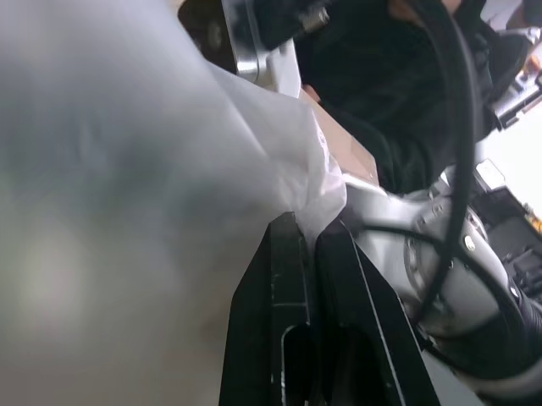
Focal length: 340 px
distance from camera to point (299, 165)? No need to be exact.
9 cm
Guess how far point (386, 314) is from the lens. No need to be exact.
6 cm
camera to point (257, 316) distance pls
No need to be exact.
6 cm
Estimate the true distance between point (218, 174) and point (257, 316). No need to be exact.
5 cm
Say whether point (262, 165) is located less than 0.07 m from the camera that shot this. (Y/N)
N
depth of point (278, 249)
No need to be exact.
7 cm
